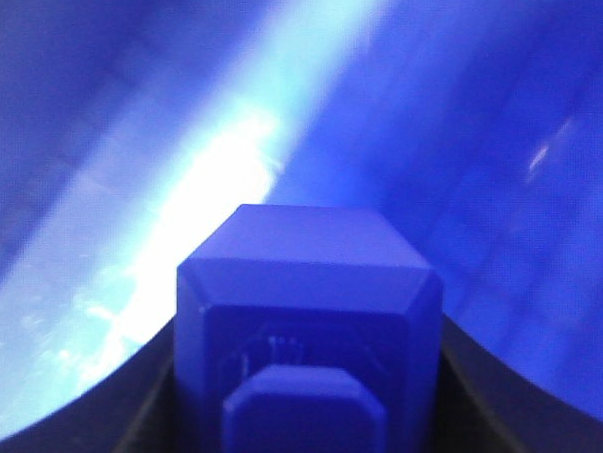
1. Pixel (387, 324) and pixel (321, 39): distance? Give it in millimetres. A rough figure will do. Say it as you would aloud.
two hundred forty-nine millimetres
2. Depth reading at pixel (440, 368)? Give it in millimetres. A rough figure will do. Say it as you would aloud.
ninety-one millimetres
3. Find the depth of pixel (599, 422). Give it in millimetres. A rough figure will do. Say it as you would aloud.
seventy-three millimetres
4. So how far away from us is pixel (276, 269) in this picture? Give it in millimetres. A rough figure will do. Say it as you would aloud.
eighty-eight millimetres
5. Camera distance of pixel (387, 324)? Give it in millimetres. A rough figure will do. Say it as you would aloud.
seventy-eight millimetres
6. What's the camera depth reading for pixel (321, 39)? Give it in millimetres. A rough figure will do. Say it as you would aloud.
two hundred ninety-three millimetres
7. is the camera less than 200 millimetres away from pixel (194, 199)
no
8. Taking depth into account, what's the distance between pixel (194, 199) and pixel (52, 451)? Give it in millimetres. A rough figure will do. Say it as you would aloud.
two hundred twenty-eight millimetres
